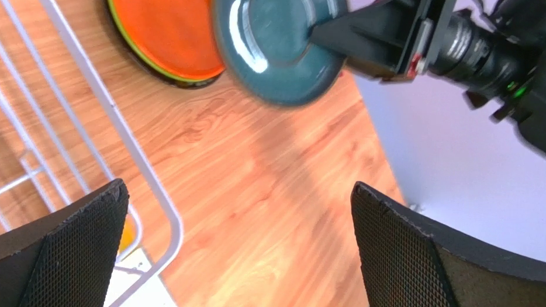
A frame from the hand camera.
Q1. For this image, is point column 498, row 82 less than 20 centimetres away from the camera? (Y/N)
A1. N

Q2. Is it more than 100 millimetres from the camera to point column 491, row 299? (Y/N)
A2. N

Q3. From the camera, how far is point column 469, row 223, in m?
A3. The range from the camera to point column 469, row 223 is 0.794 metres.

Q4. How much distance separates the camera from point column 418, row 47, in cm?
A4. The range from the camera to point column 418, row 47 is 32.0 centimetres.

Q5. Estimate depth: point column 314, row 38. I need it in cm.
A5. The range from the camera to point column 314, row 38 is 31.3 centimetres.

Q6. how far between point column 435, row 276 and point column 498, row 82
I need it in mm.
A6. Point column 498, row 82 lies at a distance from point column 435, row 276 of about 330 millimetres.

